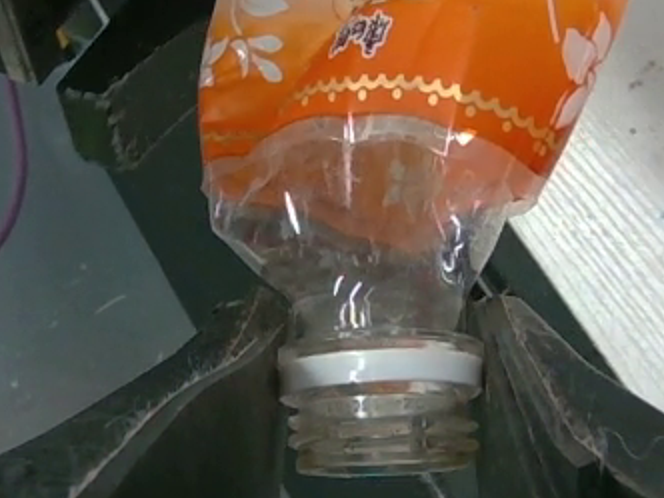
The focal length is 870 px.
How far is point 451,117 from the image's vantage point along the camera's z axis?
0.109m

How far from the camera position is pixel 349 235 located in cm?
11.9

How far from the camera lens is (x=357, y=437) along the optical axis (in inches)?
4.59

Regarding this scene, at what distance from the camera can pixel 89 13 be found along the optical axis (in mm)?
156

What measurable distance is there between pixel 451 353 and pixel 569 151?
0.790 feet

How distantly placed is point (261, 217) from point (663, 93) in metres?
0.239

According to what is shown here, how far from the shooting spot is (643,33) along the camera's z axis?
0.319m

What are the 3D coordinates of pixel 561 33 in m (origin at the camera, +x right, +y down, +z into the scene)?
(0.030, -0.028, 0.111)

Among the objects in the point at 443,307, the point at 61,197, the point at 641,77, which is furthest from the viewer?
the point at 61,197

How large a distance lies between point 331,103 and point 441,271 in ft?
0.089

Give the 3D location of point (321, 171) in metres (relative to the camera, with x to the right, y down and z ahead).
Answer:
(-0.001, -0.011, 0.118)

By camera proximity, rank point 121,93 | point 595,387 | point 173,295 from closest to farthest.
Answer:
point 595,387
point 121,93
point 173,295

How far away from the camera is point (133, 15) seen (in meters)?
0.157

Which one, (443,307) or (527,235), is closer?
(443,307)

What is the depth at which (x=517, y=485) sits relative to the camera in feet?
0.318

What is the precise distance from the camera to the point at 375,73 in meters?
0.112

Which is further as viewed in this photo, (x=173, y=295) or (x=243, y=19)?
(x=173, y=295)

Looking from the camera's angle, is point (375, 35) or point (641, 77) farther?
point (641, 77)

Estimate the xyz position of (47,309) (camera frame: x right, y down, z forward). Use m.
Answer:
(-0.159, 0.033, 0.503)

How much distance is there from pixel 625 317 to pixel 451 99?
0.804 feet

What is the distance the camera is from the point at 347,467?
0.118 metres

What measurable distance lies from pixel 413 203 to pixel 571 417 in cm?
3.8

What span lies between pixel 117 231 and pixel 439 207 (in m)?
0.379
